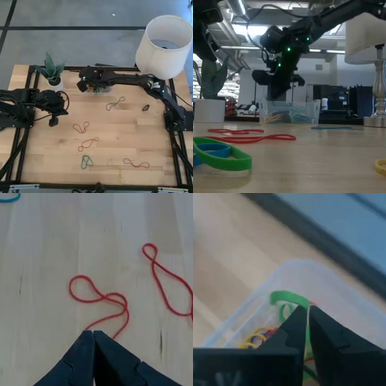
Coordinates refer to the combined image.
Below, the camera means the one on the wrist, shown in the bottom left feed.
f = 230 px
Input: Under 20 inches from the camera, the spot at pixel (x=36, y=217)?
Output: yes
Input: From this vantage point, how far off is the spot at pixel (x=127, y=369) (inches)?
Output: 2.7 inches
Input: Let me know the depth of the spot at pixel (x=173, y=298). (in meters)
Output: 0.299 meters
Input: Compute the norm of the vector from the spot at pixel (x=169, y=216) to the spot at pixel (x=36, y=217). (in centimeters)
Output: 19.2 centimeters
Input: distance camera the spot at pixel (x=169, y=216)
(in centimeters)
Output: 35.9 centimeters
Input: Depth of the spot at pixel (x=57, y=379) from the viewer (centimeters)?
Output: 6.0 centimeters
